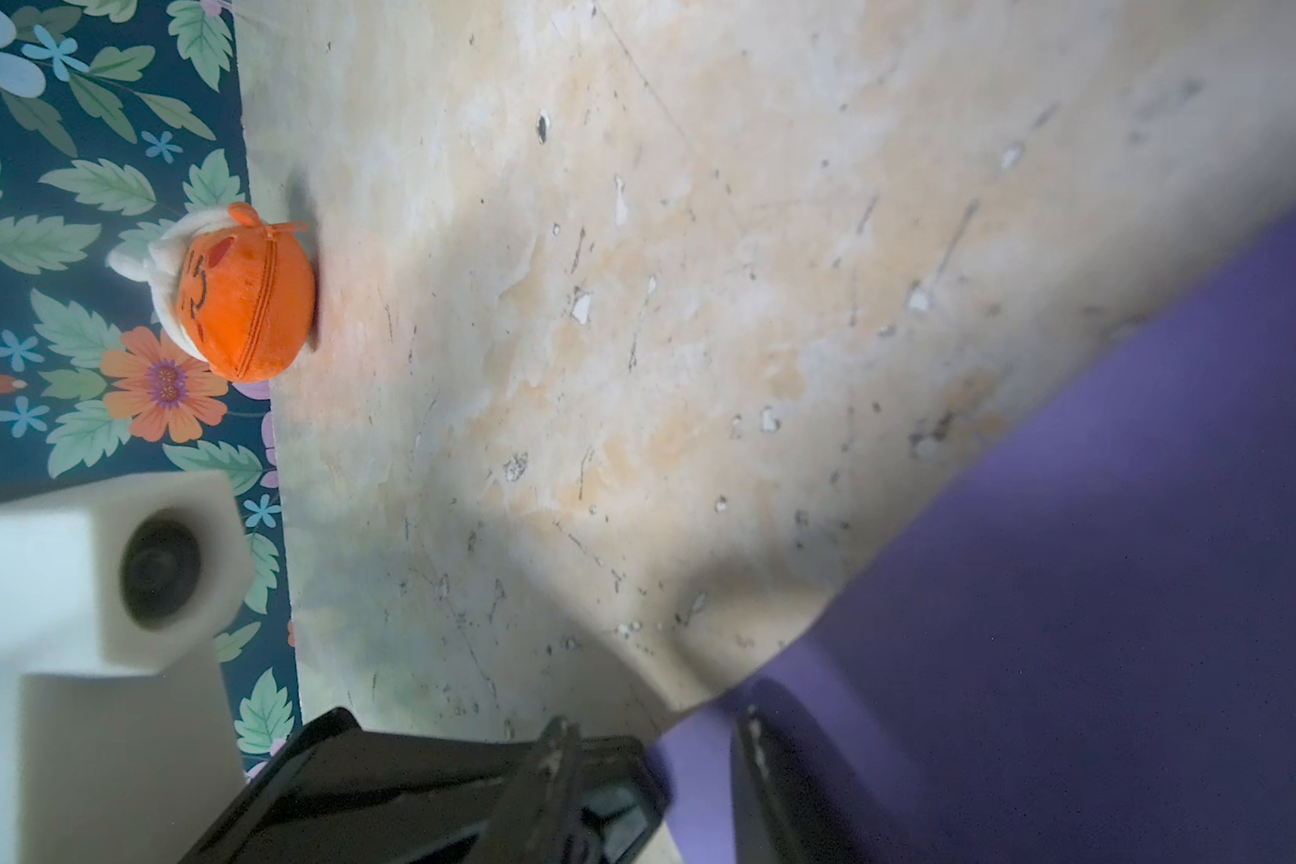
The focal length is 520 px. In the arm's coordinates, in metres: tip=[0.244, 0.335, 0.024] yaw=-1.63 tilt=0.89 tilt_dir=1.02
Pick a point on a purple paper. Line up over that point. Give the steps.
Purple paper: pixel (1046, 700)
Going straight down, the gripper lands at: (692, 716)
Gap right in the picture ≈ 0.056 m
Gap up in the picture ≈ 0.026 m
Picture right, in the arm's axes = (cos(yaw), sin(yaw)) = (cos(-1.63), sin(-1.63)) = (-0.059, -0.998)
Picture up, in the arm's axes = (-sin(yaw), cos(yaw)) = (0.998, -0.059)
Move = gap right × picture right + gap up × picture up = 0.056 × (-0.059, -0.998) + 0.026 × (0.998, -0.059) = (0.023, -0.057) m
Goal = tip + move = (0.244, 0.335) + (0.023, -0.057) = (0.267, 0.278) m
Length of the move = √(0.023² + (-0.057)²) = 0.061 m
Lined up already (within 0.02 m)? 0.061 ≥ 0.02, so no
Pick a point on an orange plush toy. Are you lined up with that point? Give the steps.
Orange plush toy: pixel (226, 271)
Going straight down, the gripper lands at: (692, 716)
Gap right in the picture ≈ -0.293 m
Gap up in the picture ≈ 0.123 m
Picture right, in the arm's axes = (cos(yaw), sin(yaw)) = (cos(-1.63), sin(-1.63)) = (-0.059, -0.998)
Picture up, in the arm's axes = (-sin(yaw), cos(yaw)) = (0.998, -0.059)
Move = gap right × picture right + gap up × picture up = -0.293 × (-0.059, -0.998) + 0.123 × (0.998, -0.059) = (0.140, 0.285) m
Goal = tip + move = (0.244, 0.335) + (0.140, 0.285) = (0.384, 0.620) m
Length of the move = √(0.140² + 0.285²) = 0.318 m
Lined up (within 0.02 m)? 0.318 ≥ 0.02, so no
